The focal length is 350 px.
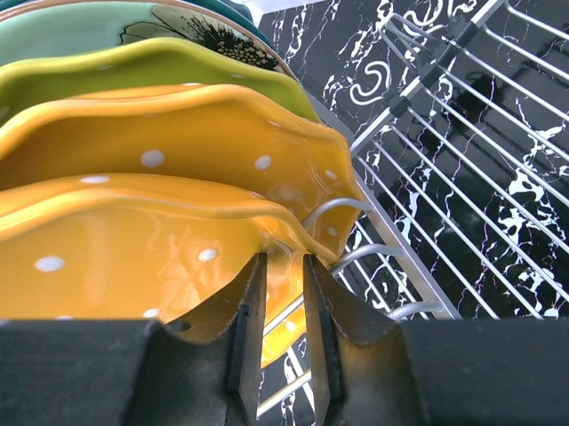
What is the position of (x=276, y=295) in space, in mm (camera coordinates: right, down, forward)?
(-6, 38, 170)

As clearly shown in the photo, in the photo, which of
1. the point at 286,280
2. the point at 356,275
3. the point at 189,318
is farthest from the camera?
the point at 356,275

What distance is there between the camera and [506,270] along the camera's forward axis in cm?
30.9

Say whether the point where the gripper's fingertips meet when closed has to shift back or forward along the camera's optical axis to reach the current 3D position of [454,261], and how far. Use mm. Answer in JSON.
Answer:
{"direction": "forward", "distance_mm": 189}

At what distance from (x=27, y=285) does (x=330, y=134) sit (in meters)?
0.114

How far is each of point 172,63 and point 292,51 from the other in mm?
495

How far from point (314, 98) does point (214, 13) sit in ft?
1.243

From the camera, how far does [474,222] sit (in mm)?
334

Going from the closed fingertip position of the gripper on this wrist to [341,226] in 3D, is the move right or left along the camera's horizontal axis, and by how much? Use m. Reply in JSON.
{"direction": "right", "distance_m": 0.030}

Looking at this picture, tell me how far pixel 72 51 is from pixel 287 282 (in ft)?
0.431

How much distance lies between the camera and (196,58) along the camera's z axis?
0.406 ft

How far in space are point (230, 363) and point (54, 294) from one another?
7.3cm

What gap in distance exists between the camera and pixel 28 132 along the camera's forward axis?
8.5 cm

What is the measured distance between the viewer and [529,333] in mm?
33

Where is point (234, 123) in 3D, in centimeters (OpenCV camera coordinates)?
(-1.9, -3.2, 12.1)

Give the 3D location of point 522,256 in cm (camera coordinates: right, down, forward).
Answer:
(20.4, 3.4, 30.0)

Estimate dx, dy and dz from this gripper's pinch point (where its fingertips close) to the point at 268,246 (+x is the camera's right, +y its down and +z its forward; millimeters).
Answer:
(-6, -7, 1)

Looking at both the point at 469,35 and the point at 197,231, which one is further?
the point at 469,35

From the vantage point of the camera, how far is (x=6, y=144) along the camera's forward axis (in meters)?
0.084

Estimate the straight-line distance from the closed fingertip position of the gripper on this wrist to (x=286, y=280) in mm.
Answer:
21

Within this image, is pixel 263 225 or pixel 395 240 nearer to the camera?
pixel 263 225

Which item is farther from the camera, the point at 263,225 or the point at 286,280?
the point at 286,280

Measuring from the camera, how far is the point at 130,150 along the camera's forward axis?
112mm

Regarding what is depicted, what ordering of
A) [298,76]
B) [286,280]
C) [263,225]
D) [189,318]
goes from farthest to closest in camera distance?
[298,76] > [286,280] > [263,225] > [189,318]

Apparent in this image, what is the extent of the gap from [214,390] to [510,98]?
15.25 inches

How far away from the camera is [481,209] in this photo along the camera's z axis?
1.091 ft

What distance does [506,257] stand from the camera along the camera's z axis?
31.1 centimetres
